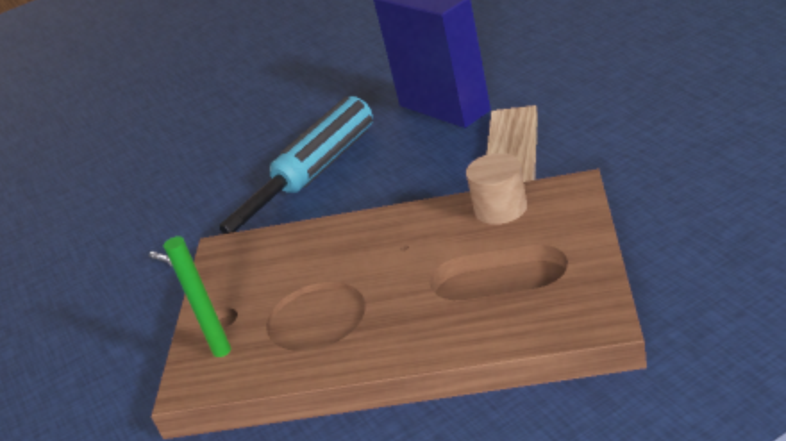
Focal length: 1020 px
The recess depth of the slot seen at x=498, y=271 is 0.9 cm.
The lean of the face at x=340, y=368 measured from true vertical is 90 deg.
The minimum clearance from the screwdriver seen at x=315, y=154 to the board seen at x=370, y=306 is 0.6 cm.
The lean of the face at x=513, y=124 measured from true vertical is 90 deg.
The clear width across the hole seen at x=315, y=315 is 4.4 cm.
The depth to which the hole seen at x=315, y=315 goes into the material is 0.3 cm.
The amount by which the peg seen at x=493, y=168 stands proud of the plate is 2.2 cm.
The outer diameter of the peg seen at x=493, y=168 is 2.5 cm.
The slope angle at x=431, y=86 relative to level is 90 deg.
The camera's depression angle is 34 deg.
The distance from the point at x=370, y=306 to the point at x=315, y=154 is 13.5 cm.
